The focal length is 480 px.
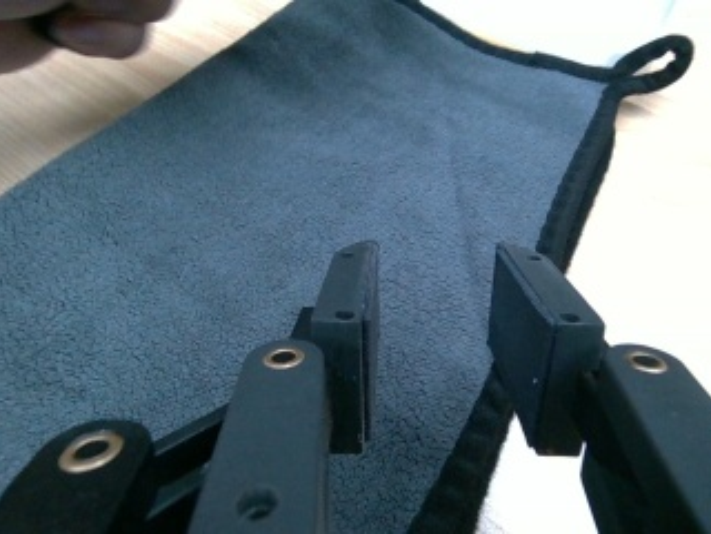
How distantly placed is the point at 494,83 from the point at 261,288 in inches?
6.41

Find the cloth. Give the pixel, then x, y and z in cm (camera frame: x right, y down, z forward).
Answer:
[203,234], at (-5.5, -1.2, 18.0)

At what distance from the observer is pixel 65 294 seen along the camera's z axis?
0.535 feet

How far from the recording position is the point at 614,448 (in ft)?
0.202

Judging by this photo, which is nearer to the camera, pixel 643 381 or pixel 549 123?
pixel 643 381

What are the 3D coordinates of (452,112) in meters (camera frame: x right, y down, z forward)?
(0.046, -0.074, 0.228)

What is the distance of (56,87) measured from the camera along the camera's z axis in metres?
0.256

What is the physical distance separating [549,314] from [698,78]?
28.3 centimetres

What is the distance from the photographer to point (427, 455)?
133 mm

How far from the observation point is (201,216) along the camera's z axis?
186mm

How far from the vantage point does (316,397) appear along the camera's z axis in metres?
0.061

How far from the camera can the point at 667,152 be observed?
0.224 m

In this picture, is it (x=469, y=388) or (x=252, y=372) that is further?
(x=469, y=388)

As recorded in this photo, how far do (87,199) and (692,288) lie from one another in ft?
0.758

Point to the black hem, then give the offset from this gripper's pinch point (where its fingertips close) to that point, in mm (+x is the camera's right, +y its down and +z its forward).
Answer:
(576, 190), offset (74, -39, 85)

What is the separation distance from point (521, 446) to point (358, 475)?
0.048 metres

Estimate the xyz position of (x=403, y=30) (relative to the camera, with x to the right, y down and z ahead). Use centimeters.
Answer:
(2.7, -13.2, 26.8)

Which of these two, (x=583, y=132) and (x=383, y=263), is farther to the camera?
(x=583, y=132)

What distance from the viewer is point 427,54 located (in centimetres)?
25.6
